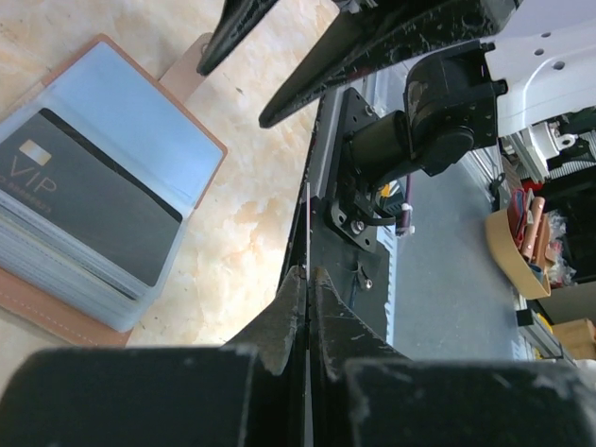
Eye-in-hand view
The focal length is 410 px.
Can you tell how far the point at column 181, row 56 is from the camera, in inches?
Around 11.6in.
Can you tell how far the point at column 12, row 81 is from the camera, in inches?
Around 7.9in.
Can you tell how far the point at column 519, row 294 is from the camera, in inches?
Around 29.2in.
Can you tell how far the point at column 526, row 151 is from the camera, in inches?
Around 48.5in.
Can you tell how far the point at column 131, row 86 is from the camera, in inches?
Around 9.4in.
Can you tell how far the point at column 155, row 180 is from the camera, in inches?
Around 9.1in.
